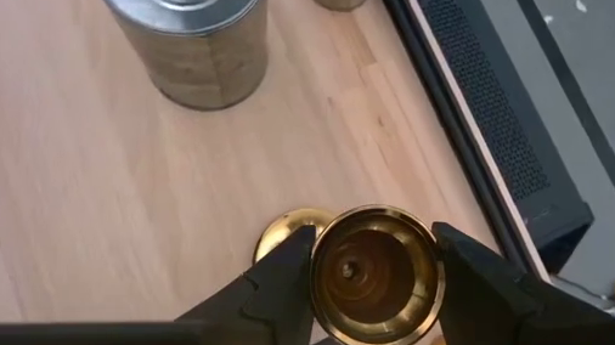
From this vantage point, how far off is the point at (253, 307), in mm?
62 millimetres, roughly.
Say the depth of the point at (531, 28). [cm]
It's about 146.9 centimetres away.
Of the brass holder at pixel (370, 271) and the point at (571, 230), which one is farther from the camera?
The point at (571, 230) is more distant.
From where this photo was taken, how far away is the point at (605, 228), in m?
Maybe 1.319 metres.
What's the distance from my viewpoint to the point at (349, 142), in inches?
Its depth is about 16.3 inches.
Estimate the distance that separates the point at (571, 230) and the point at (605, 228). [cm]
About 97.9 centimetres apart.
